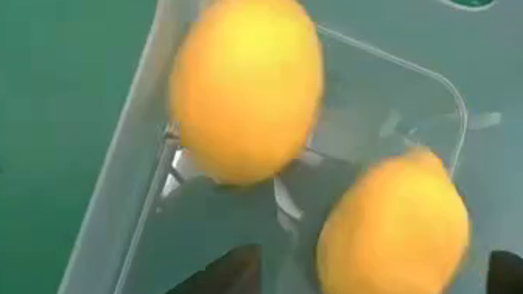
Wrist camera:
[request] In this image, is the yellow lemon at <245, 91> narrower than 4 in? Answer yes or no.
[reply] yes
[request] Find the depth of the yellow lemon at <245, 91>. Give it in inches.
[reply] approx. 6.0 in
